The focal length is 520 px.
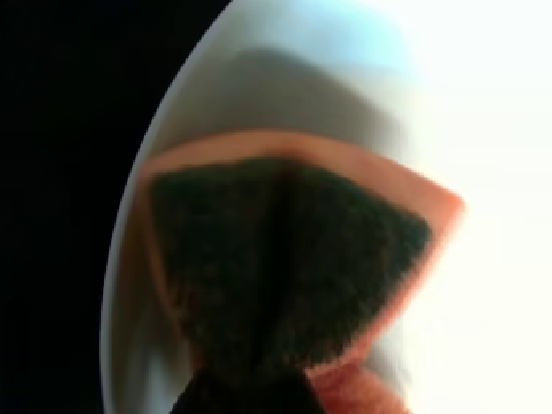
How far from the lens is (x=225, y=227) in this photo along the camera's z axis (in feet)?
0.317

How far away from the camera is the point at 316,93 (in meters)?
0.111

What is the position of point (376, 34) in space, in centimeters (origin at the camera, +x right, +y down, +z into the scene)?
(2.2, -3.7, 11.3)

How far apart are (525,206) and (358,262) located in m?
0.051

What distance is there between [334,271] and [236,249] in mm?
20

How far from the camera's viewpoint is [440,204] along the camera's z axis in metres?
0.123

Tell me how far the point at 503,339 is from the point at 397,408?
3.2cm

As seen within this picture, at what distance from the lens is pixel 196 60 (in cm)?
10.4

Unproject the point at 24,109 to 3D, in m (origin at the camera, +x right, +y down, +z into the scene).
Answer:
(-0.048, -0.019, 0.096)

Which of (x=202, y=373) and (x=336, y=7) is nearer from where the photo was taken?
(x=202, y=373)

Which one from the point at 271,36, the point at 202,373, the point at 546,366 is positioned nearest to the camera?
the point at 202,373

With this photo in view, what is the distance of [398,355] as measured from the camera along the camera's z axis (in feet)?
0.408

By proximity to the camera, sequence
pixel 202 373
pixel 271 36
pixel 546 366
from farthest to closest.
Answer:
pixel 546 366
pixel 271 36
pixel 202 373

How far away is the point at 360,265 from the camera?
106mm

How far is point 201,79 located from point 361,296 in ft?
0.177

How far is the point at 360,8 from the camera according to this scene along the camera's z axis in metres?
0.111

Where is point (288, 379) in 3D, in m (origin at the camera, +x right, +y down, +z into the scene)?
(0.002, 0.026, 0.081)

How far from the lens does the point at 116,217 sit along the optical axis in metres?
0.103

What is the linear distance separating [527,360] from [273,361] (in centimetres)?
8.1

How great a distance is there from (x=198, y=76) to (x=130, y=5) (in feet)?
0.061

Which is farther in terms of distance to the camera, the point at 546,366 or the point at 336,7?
the point at 546,366

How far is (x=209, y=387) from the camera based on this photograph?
7.8 centimetres

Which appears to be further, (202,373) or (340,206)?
(340,206)
